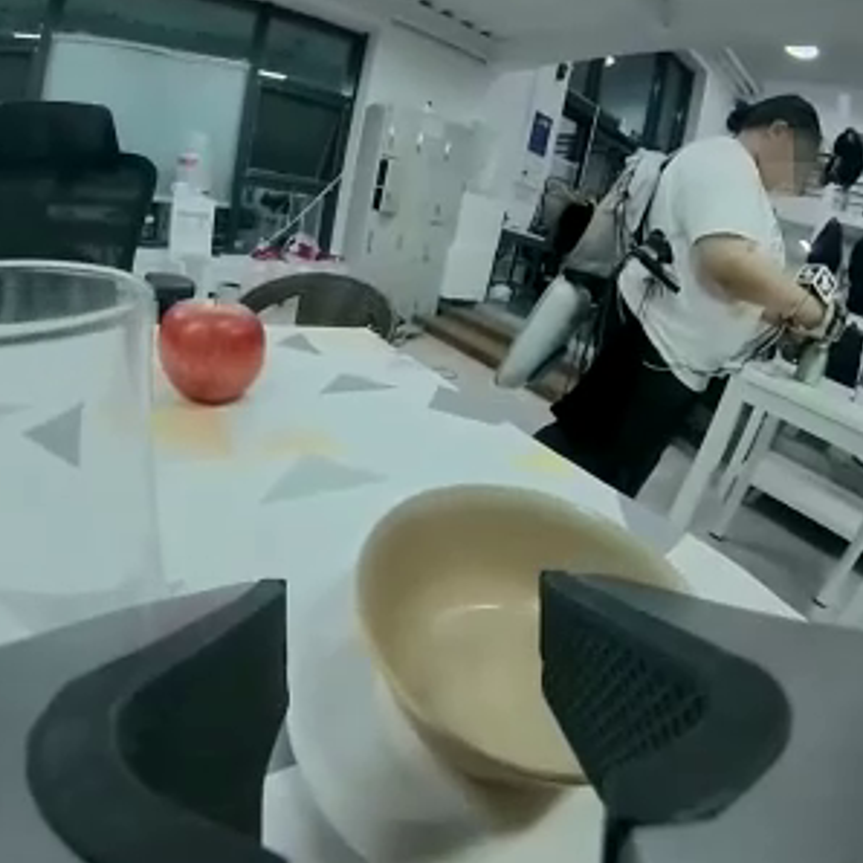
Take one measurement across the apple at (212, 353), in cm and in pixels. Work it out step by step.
Real span ≈ 7.2 cm
Opposite edges: (212, 302), (212, 403)
Span in the image = 403 − 302 = 101 px
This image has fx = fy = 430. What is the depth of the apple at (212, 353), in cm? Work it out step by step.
Distance from the camera = focal length × real span / span in the image = 430 × 7.2 / 101 = 30.7 cm
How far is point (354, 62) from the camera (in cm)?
359.2
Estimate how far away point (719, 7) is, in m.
2.066
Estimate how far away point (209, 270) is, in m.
3.151
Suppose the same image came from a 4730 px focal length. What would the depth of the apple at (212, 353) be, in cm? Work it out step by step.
Distance from the camera = focal length × real span / span in the image = 4730 × 7.2 / 101 = 337.2 cm
